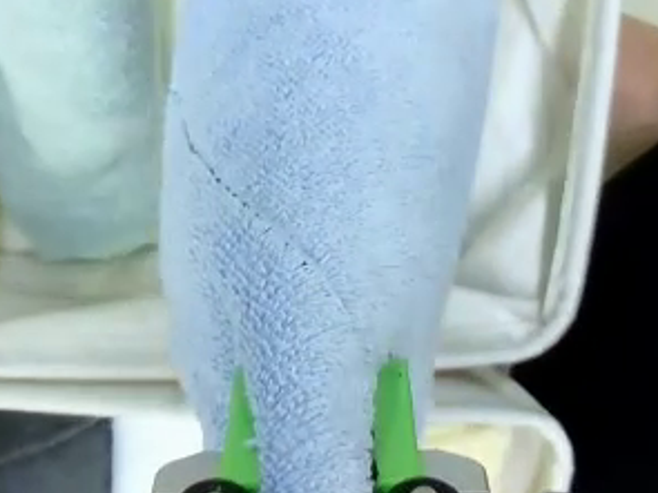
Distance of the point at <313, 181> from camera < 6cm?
no
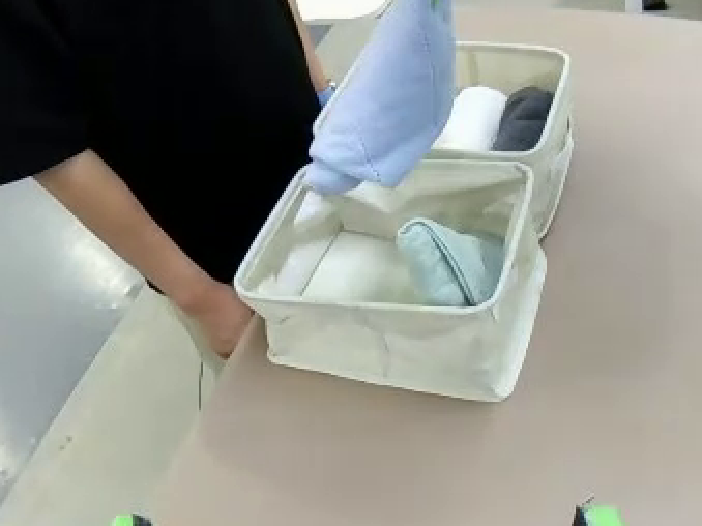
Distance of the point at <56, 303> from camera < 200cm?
no
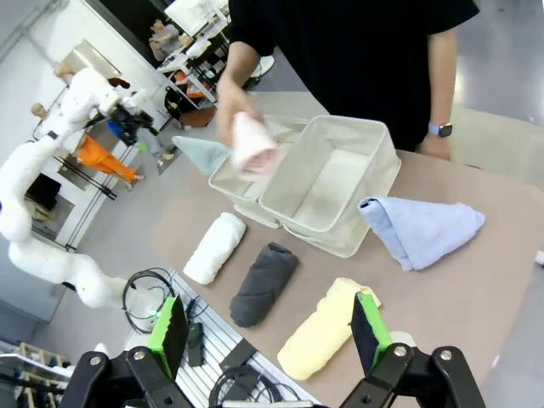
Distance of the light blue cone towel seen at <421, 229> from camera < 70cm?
yes
